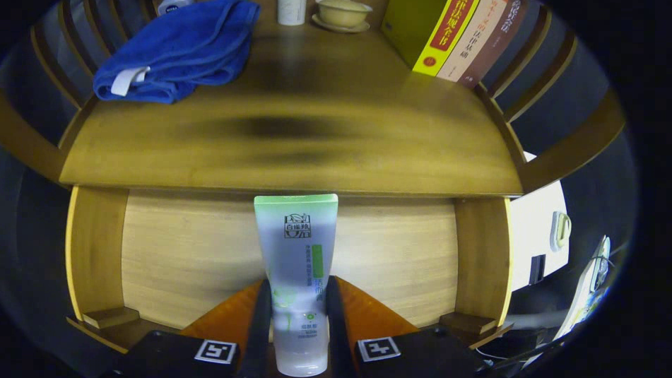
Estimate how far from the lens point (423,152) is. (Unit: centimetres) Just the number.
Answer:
23.6
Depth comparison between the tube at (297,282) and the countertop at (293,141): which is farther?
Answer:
countertop
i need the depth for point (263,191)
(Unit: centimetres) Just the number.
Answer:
19.1
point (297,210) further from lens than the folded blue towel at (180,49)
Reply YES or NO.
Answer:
NO
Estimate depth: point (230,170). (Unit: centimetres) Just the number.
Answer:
18.9
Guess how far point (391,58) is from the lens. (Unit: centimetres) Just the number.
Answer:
29.3
